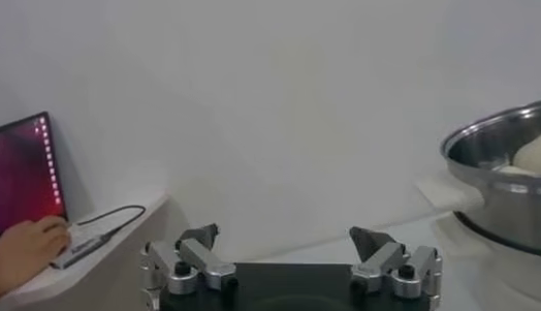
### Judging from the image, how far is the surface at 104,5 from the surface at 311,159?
20.7 in.

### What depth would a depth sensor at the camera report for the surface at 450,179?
14.6 in.

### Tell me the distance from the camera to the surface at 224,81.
27.1 in.

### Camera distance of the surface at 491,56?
24.1 in.

